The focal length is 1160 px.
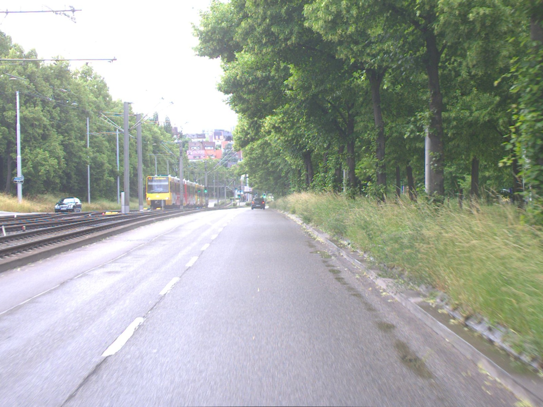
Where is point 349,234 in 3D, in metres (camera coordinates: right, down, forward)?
(2.04, 0.81, 30.29)

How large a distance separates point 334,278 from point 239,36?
1643 cm

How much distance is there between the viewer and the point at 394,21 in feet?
84.2

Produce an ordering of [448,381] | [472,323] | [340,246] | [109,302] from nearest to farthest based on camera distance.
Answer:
[448,381] → [472,323] → [109,302] → [340,246]

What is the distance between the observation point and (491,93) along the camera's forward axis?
117 ft

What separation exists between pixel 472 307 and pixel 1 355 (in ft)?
16.1

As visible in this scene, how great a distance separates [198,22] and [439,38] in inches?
449

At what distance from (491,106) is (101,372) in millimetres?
33790

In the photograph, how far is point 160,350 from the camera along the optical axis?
34.3 feet

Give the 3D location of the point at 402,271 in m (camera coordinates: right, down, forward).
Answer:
(2.00, 1.03, 17.81)

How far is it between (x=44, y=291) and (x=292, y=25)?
58.9 ft

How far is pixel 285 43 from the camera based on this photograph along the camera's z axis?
32.8m

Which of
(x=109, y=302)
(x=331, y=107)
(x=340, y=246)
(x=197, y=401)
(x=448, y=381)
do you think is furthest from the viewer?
(x=331, y=107)

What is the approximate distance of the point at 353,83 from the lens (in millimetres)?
37236

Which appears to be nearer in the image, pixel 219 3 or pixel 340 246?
pixel 340 246

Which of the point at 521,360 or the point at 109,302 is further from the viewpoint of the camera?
the point at 109,302

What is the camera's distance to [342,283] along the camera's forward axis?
18.1 metres

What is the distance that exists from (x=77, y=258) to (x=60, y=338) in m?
12.2

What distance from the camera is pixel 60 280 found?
18.0m

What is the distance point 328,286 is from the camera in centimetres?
1730

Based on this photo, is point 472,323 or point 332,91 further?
point 332,91

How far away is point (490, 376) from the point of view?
9.10 meters

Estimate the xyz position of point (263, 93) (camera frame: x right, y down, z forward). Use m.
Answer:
(-0.29, -4.15, 43.98)
